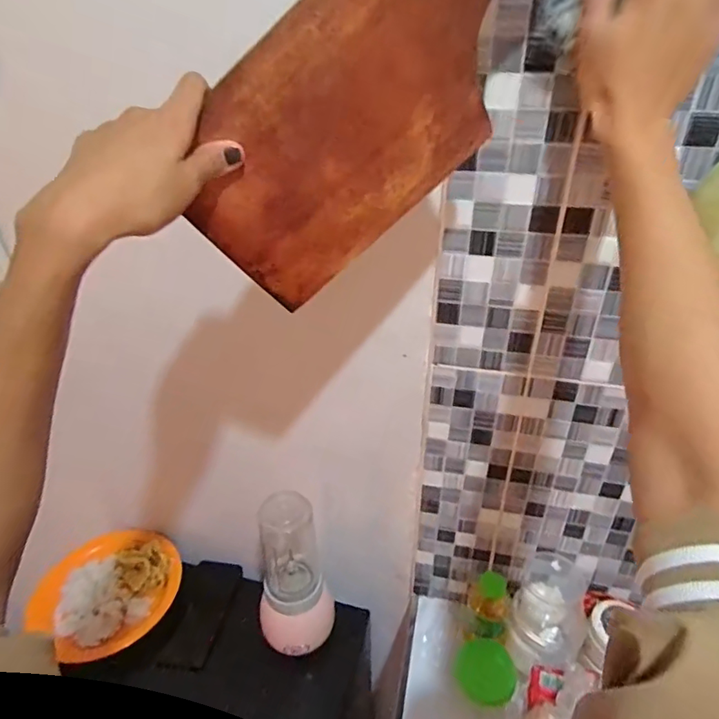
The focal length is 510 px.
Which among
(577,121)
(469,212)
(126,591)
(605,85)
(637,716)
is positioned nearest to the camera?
(637,716)

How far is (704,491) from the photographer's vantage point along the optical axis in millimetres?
246

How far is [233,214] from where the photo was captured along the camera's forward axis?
1.164 feet

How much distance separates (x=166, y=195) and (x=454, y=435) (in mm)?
414

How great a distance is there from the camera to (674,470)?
0.844ft

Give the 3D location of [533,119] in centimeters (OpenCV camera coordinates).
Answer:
(13.9, -19.3, 41.1)

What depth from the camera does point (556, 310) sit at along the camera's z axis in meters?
0.490

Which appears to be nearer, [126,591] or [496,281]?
[496,281]

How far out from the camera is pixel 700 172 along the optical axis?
0.399 meters

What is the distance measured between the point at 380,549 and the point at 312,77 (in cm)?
60.5

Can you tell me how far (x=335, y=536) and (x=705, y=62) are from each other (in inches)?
25.13

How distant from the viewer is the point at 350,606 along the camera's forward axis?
2.443ft

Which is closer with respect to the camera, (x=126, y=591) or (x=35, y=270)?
(x=35, y=270)

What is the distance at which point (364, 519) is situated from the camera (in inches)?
27.99

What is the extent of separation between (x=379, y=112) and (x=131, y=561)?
29.51 inches

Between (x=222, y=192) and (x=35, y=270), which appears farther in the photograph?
(x=222, y=192)

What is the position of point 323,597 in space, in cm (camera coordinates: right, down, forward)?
(-5.2, 34.0, 73.2)

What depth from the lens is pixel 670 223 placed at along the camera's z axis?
0.987 ft

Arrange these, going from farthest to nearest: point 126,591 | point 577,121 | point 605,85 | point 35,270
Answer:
point 126,591 > point 577,121 > point 605,85 > point 35,270

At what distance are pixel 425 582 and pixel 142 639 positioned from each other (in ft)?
1.302

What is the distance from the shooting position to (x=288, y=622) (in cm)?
69.3

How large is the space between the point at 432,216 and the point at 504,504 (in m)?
0.359

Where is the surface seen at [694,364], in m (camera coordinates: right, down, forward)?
(0.171, 0.003, 0.262)
